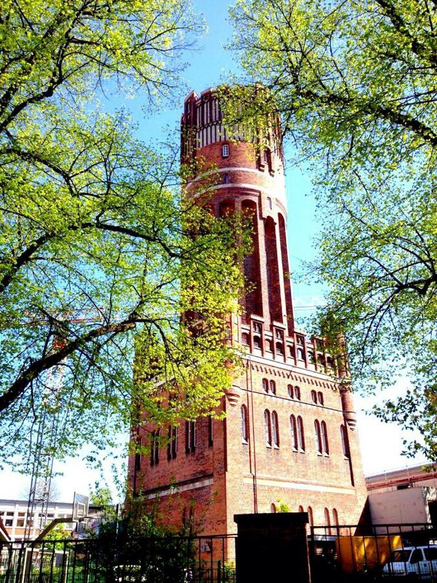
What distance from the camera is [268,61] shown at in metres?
11.2

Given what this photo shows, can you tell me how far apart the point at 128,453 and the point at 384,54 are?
35.9 feet

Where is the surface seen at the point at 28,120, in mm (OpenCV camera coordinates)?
(-4366, -3928, 11258)

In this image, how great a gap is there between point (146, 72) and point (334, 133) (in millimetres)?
5749

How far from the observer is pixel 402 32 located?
781 centimetres

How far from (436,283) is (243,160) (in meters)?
23.4

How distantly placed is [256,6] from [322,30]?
2.28 metres

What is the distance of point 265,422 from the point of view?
23.9 m

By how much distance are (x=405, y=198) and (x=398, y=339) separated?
329 centimetres

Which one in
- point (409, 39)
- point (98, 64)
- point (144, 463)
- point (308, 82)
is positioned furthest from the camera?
point (144, 463)

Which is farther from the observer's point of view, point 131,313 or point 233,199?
point 233,199

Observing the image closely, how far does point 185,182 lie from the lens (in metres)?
12.1

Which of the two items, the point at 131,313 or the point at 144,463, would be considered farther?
the point at 144,463

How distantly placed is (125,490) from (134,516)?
176 cm

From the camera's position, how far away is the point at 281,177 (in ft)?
109

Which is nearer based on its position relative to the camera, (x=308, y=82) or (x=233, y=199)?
(x=308, y=82)

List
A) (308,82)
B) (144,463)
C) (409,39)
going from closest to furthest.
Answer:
(409,39) < (308,82) < (144,463)

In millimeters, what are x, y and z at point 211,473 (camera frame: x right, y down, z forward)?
(-311, 7948, 21406)

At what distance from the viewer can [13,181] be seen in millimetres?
8430

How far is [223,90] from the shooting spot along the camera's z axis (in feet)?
42.2

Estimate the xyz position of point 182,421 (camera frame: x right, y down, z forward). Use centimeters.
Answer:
(-179, 654, 2472)

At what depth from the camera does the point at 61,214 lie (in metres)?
9.23

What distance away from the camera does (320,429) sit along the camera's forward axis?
26.5m
